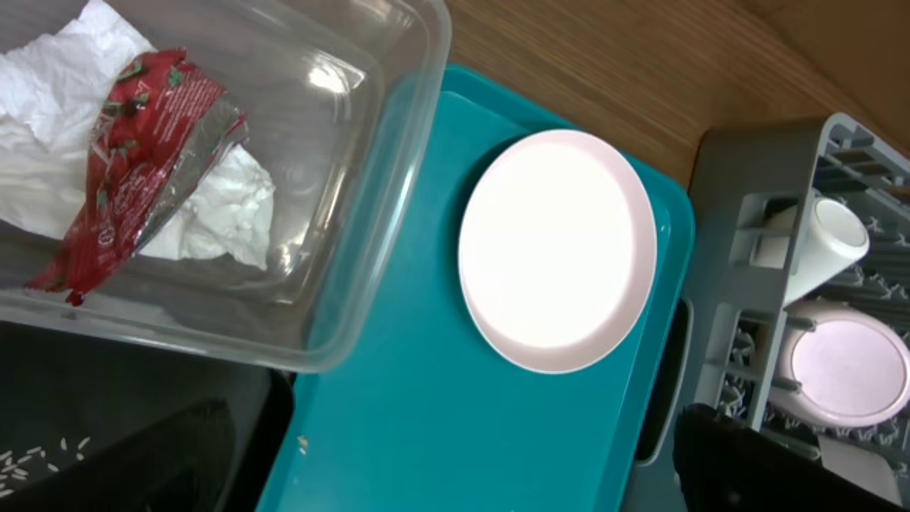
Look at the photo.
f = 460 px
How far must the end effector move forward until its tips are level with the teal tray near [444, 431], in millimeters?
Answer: 184
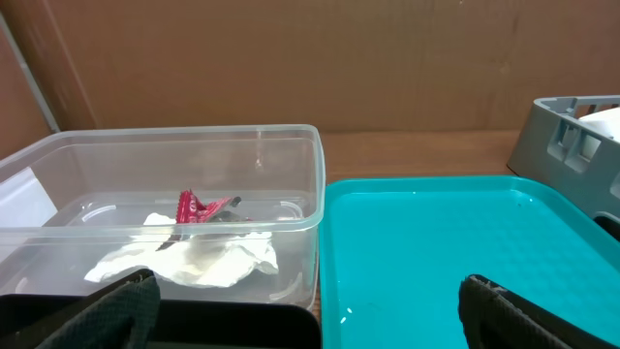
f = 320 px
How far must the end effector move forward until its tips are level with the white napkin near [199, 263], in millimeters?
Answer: 141
